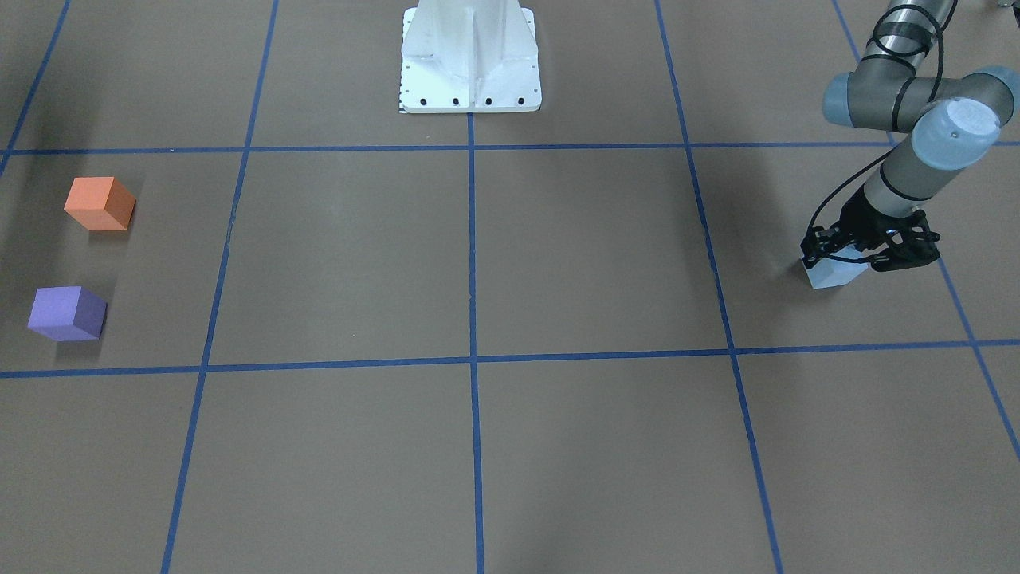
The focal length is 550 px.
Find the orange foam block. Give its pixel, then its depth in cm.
(99, 203), 84.4 cm
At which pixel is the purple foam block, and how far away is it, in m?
(64, 314), 0.772 m
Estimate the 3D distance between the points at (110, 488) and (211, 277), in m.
0.323
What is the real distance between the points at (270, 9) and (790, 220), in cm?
108.5
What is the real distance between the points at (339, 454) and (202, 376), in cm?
23.8
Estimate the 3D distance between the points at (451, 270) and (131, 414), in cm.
50.1
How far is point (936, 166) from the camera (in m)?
0.652
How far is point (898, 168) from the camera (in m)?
0.693
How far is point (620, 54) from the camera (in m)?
1.118
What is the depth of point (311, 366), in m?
0.818
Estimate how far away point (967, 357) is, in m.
0.878
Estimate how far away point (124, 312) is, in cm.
84.0
